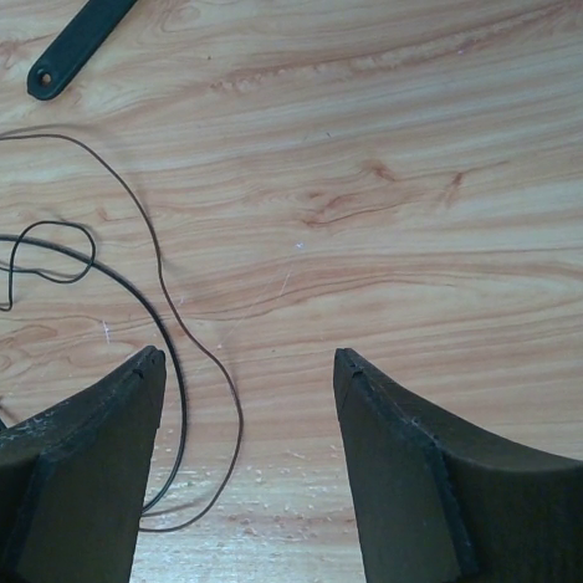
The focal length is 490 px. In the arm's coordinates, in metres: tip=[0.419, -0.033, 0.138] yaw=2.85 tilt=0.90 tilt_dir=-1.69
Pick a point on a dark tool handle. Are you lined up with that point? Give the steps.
Dark tool handle: pixel (65, 56)
Spot straight below the gripper: (286, 334)
Error right in the image ~ -0.132 m
Error up in the image ~ 0.164 m
Image right, in the arm's axes = (cos(yaw), sin(yaw)) = (cos(2.85), sin(2.85)) = (-0.958, 0.287)
Image up, in the arm's axes = (-sin(yaw), cos(yaw)) = (-0.287, -0.958)
Move = error right * image right + error up * image up = -0.132 * (-0.958, 0.287) + 0.164 * (-0.287, -0.958) = (0.079, -0.195) m
Goal = tip + move = (0.419, -0.033) + (0.079, -0.195) = (0.498, -0.228) m
Distance to move = sqrt(0.079**2 + (-0.195)**2) = 0.210 m
Lined up (within 0.02 m)? 0.210 >= 0.02, so no
